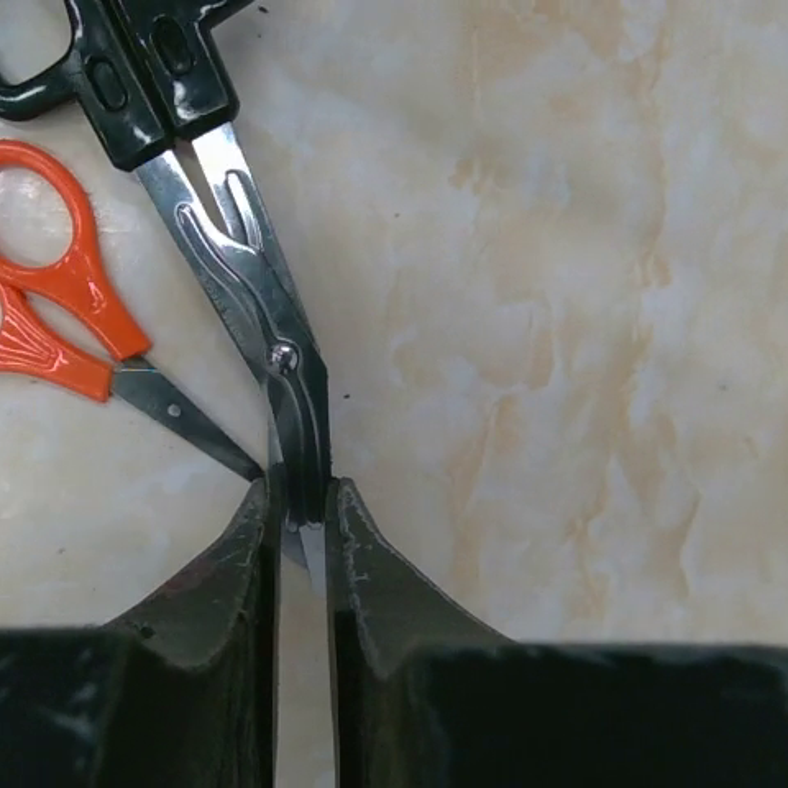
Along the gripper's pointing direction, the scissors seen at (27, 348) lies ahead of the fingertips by 1.4 cm.
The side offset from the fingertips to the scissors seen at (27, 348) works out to 5.3 cm left.
